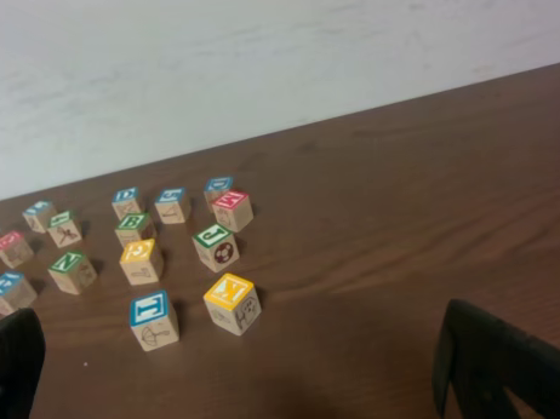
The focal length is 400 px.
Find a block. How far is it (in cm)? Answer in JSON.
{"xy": [230, 298], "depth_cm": 29.7}
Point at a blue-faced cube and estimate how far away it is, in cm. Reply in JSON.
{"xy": [10, 292], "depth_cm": 37.8}
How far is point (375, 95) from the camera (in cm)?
59.8
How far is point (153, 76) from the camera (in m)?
0.567
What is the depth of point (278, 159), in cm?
53.9
